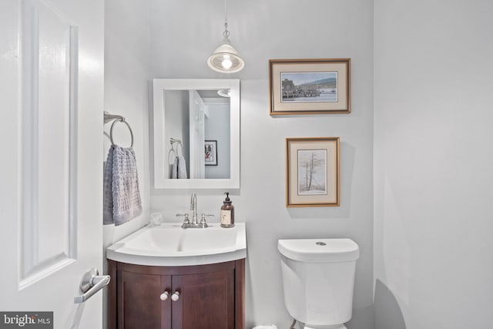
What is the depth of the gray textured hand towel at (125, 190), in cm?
112.2
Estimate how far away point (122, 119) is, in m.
1.149
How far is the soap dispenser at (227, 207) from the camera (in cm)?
150.2
